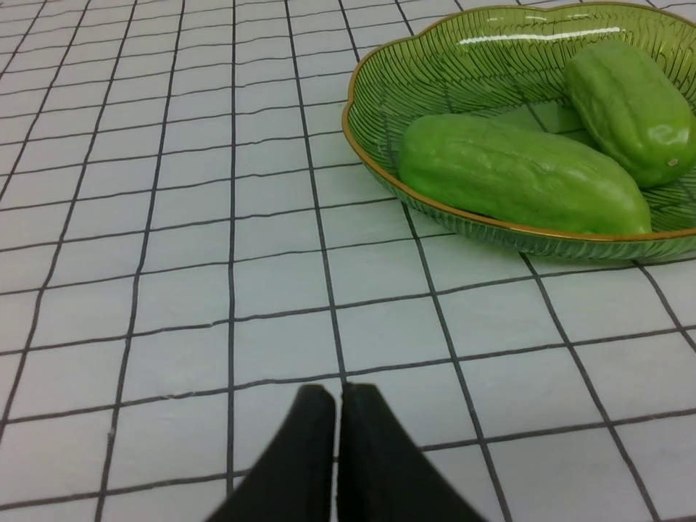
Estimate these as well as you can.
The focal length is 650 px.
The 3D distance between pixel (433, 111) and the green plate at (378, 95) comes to 41 mm.
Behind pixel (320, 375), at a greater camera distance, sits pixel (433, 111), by 150 mm.
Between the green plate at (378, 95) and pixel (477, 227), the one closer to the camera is pixel (477, 227).
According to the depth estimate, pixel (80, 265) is 340 mm from the camera.
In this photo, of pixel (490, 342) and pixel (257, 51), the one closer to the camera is pixel (490, 342).
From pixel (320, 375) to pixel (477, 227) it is 97 mm.
